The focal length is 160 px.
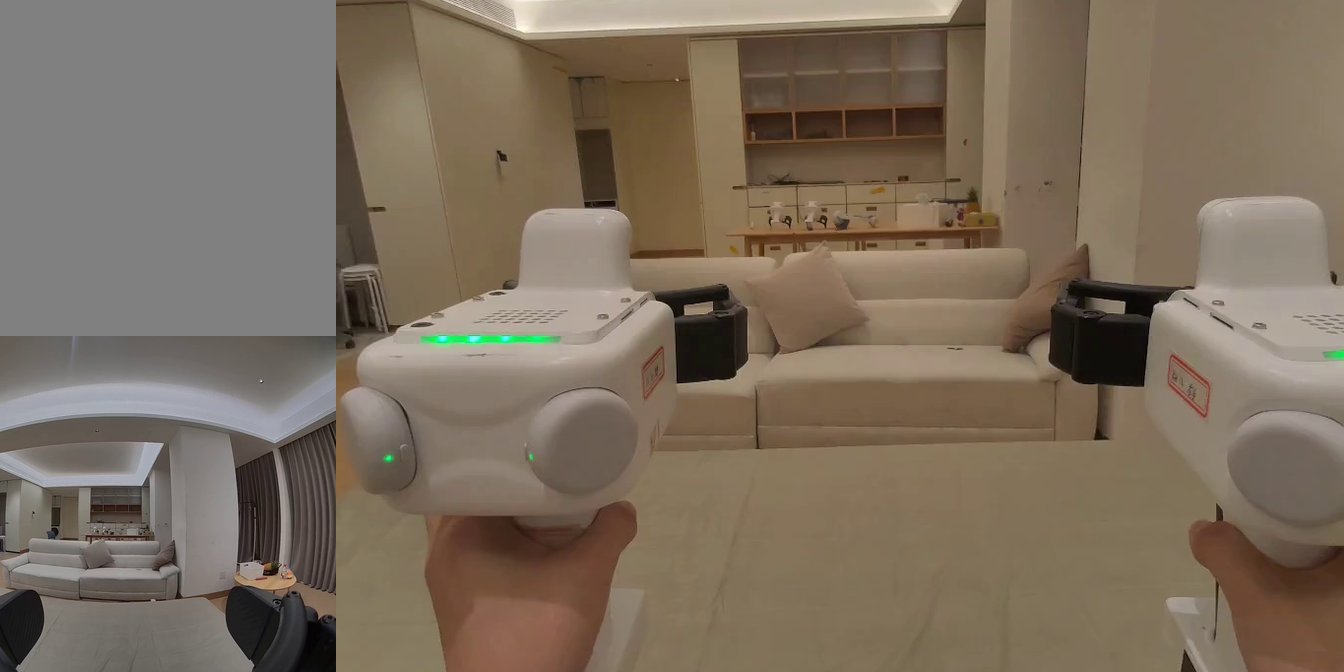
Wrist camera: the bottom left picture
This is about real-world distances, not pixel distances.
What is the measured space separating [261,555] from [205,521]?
213.3 centimetres

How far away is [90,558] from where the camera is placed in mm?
2194

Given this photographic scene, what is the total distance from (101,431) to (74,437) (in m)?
0.478

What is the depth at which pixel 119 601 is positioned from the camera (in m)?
1.816

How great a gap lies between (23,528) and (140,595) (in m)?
4.598

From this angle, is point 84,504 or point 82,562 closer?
point 82,562

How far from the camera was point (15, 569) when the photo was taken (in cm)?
152.2

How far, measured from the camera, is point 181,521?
2158mm

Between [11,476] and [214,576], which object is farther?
[11,476]

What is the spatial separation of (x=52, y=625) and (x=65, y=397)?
2.421 m

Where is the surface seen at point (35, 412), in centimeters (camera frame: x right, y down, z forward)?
(-168.4, -130.3, 146.7)

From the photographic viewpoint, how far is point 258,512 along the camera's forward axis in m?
3.377

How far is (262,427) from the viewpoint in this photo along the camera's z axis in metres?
2.475

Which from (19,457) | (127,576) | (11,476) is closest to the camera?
(127,576)

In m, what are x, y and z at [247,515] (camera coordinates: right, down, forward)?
(1.898, 0.249, 3.647)

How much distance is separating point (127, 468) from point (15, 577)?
4.131 metres

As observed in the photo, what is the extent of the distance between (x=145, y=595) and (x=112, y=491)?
4460mm

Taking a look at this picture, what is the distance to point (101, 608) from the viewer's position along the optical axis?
0.919m

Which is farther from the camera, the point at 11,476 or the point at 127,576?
the point at 11,476

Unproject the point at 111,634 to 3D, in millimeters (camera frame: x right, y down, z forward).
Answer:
(-263, 696, 650)

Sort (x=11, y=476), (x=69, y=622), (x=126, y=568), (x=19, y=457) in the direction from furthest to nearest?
1. (x=11, y=476)
2. (x=19, y=457)
3. (x=126, y=568)
4. (x=69, y=622)

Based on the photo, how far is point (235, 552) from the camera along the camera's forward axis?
84.51 inches

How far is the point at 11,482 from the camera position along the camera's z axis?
350.9 centimetres
